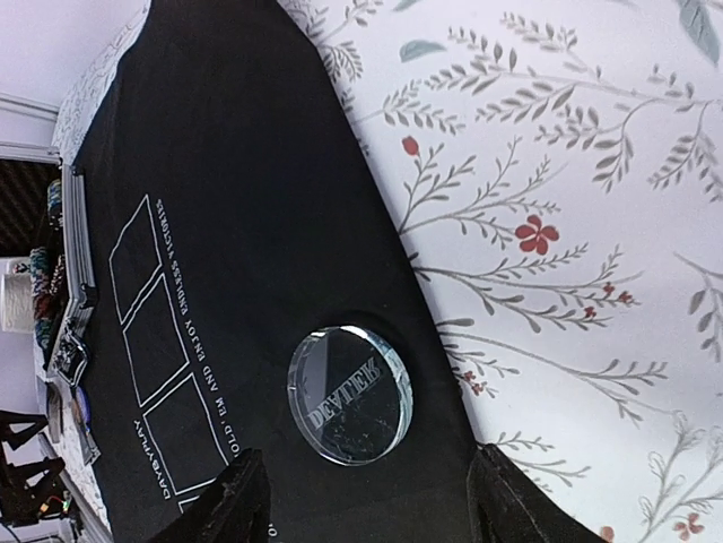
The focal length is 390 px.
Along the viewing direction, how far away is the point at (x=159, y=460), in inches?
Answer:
10.0
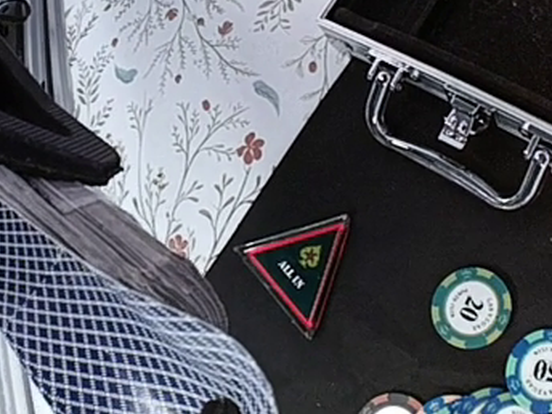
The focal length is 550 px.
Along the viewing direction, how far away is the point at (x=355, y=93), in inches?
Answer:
12.3
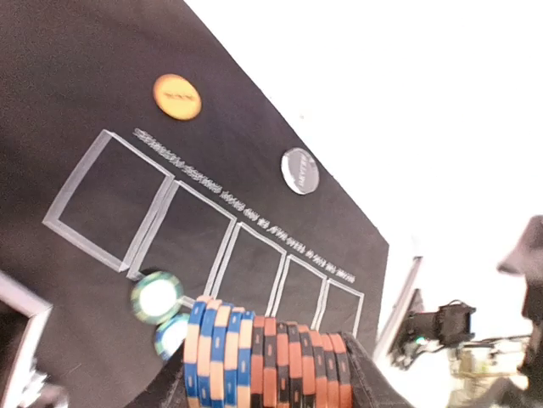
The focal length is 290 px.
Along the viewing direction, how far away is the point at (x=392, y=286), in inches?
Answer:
19.9
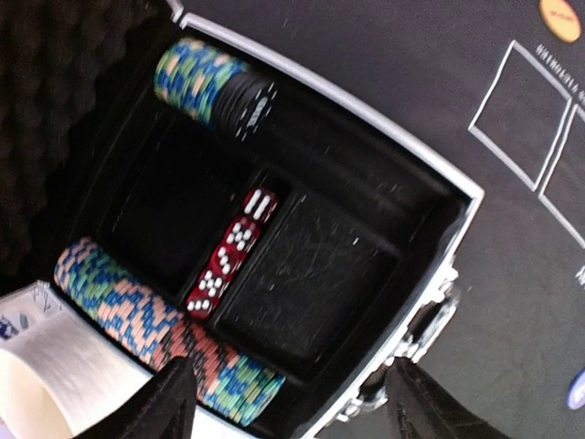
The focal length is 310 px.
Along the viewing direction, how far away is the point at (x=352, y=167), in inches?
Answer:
7.1
